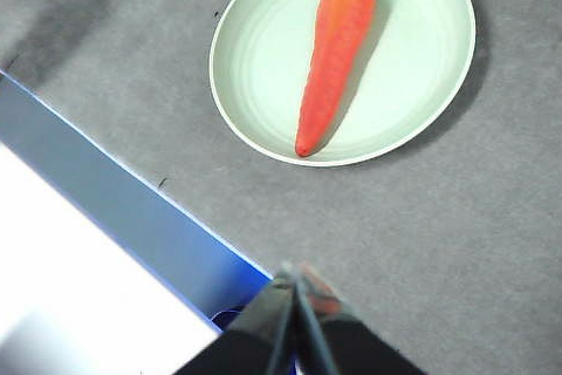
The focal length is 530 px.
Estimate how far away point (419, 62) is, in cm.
39.8
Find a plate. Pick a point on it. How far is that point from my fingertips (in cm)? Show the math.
Where the fingertips would meet: pixel (295, 280), depth ≈ 13.4 cm
Plate: pixel (412, 60), depth ≈ 40.1 cm
Ahead = object depth − fingertip depth = 40.1 − 13.4 = 26.7 cm
Right of the fingertips ≈ 8.8 cm
Down from the fingertips ≈ -11.6 cm
Distance = √(ahead² + right² + down²) = √(26.7² + 8.8² + (-11.6)²) = 30.4 cm
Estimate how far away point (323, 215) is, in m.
0.379
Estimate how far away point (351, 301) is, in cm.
35.3
